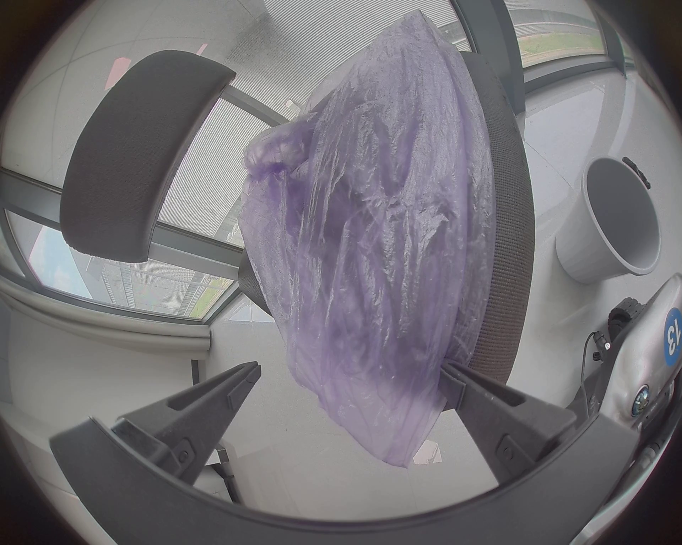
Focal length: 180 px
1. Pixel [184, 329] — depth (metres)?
1.465
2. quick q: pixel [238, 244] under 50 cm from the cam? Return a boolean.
False
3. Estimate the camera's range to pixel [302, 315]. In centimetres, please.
11.4
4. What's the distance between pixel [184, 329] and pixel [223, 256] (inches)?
50.4
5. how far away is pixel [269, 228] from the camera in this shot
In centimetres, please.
15.7
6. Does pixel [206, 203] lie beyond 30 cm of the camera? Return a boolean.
True
